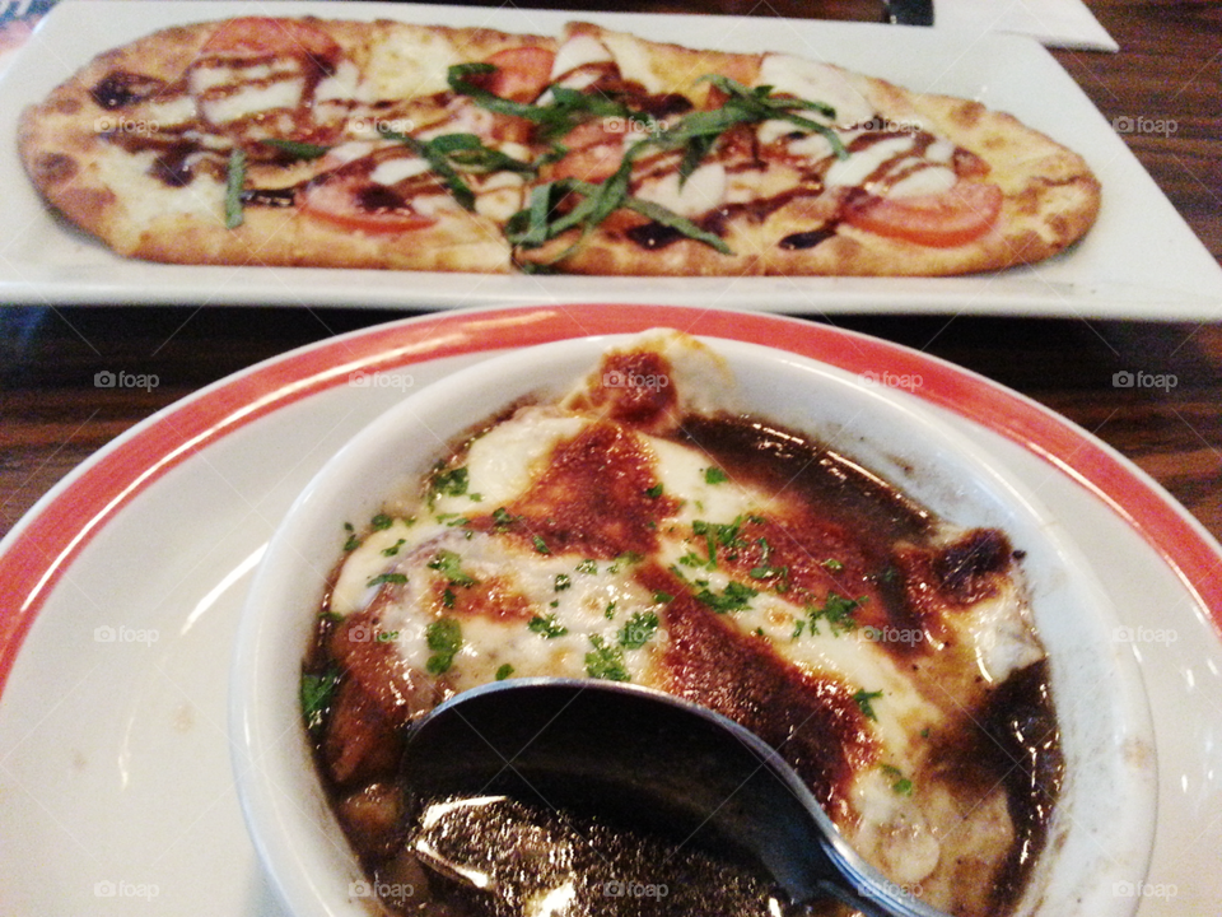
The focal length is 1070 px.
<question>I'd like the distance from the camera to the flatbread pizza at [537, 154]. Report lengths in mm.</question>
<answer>I'd say 329 millimeters.</answer>
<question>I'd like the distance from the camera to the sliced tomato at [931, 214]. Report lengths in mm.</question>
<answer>I'd say 308 millimeters.</answer>
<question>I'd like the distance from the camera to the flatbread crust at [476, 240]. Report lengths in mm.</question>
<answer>I'd say 293 millimeters.</answer>
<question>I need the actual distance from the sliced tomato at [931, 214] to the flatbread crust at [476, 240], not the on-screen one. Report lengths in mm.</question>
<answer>About 130 millimeters.</answer>
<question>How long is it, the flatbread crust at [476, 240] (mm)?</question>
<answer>About 309 millimeters, I think.</answer>
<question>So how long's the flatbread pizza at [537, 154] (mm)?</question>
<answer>Estimated 319 millimeters.</answer>
